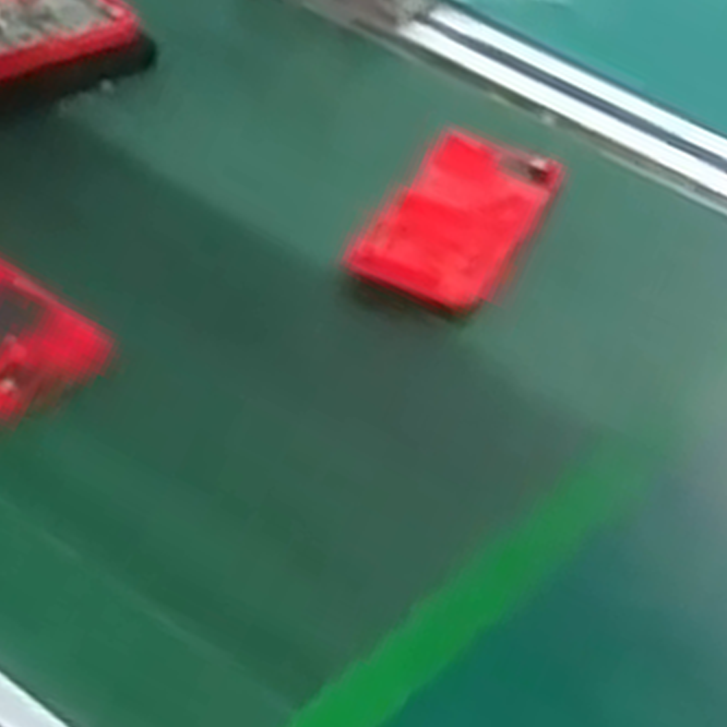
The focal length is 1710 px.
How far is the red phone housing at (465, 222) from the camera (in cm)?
77.7
